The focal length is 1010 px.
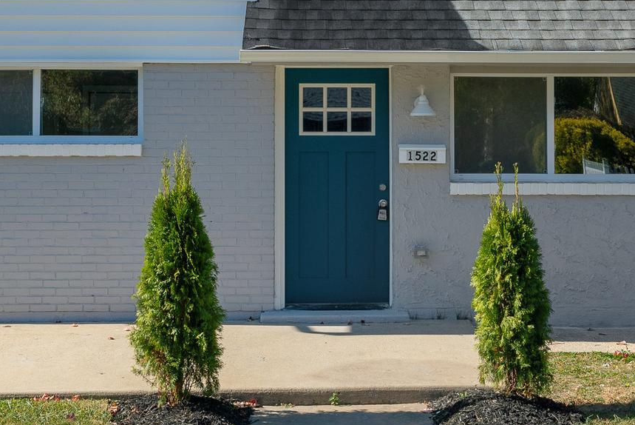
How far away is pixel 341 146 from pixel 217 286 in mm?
1862

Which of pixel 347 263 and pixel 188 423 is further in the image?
pixel 347 263

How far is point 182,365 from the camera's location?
685 centimetres

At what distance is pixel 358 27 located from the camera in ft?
31.7

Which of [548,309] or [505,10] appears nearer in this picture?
[548,309]

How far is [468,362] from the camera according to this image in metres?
8.39

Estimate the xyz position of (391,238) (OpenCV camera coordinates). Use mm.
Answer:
(740, 255, 10066)

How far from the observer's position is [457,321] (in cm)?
1004

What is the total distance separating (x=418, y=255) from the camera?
32.8 ft

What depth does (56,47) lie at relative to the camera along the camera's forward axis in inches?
395

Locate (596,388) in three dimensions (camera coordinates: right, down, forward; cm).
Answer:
(210, 131, 764)

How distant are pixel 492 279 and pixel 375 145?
11.7ft

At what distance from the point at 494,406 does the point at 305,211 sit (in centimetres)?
386

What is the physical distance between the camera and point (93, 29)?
32.9ft

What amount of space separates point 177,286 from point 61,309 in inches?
152

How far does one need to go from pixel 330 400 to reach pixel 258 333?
207 centimetres

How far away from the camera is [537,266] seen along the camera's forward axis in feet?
22.5

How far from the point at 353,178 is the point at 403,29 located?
1.59m

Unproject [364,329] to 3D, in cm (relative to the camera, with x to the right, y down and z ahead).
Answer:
(45, 110, 970)

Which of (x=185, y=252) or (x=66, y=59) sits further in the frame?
(x=66, y=59)

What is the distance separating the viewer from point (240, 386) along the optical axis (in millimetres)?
7753
